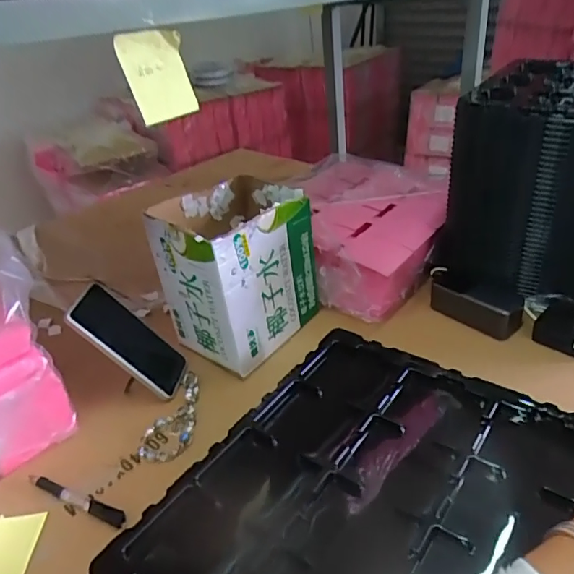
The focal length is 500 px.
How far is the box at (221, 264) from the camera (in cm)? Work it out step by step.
Edges: (240, 175), (241, 377)
Physical span across the view ≈ 28.6 cm
Apparent span = sqrt((241 - 240)^2 + (377 - 175)^2) = 202 px
Distance = focal length * physical span / apparent span = 500 * 28.6 / 202 = 70.8 cm
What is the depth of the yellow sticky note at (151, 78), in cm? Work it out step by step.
Edges: (142, 30), (167, 121)
Physical span across the view ≈ 8.8 cm
Apparent span = sqrt((167 - 142)^2 + (121 - 30)^2) = 94 px
Distance = focal length * physical span / apparent span = 500 * 8.8 / 94 = 46.8 cm
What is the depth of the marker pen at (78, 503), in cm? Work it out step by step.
Edges: (29, 477), (125, 522)
Physical span across the view ≈ 11.1 cm
Apparent span = sqrt((125 - 29)^2 + (522 - 477)^2) = 106 px
Distance = focal length * physical span / apparent span = 500 * 11.1 / 106 = 52.4 cm
